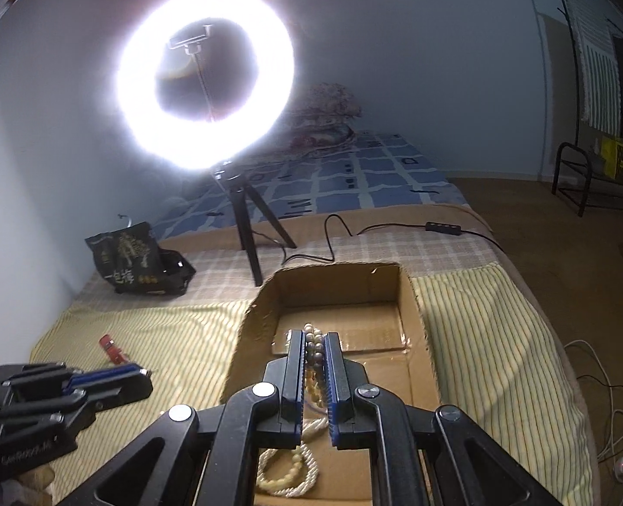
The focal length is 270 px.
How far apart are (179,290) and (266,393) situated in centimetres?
43.4

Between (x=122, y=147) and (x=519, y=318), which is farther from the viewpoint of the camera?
(x=122, y=147)

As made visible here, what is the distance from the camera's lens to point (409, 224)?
50.4 centimetres

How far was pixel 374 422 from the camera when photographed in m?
0.068

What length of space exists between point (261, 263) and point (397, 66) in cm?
146.9

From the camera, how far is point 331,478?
0.556ft

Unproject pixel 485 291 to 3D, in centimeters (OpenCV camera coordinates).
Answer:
(24.2, 5.0, 31.2)

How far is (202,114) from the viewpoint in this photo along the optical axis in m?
0.338

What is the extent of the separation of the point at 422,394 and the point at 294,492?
143mm

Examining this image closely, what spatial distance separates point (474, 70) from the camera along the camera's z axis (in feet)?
3.720

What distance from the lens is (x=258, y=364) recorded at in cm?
26.7

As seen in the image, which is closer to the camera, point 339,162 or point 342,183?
point 342,183

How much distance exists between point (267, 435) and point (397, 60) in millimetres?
1726

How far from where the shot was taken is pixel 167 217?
0.892 meters

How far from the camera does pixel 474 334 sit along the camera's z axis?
0.870 ft

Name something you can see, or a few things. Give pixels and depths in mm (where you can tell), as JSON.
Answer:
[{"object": "box", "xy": [416, 314], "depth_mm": 246}, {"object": "cream bead bracelet", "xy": [313, 343]}]

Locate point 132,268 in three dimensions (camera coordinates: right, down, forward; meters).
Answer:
(-0.346, 0.025, 0.433)

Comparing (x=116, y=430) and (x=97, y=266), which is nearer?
(x=116, y=430)
